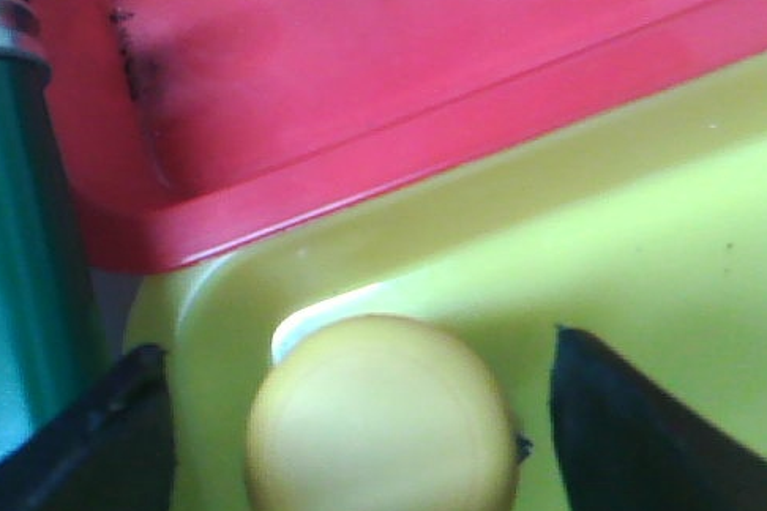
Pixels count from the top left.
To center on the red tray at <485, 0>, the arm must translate right.
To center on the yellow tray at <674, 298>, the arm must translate right.
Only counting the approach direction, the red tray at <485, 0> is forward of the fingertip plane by 4.5 inches.
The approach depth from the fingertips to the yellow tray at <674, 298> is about 2.4 inches.
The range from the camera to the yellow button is 4.2 inches.
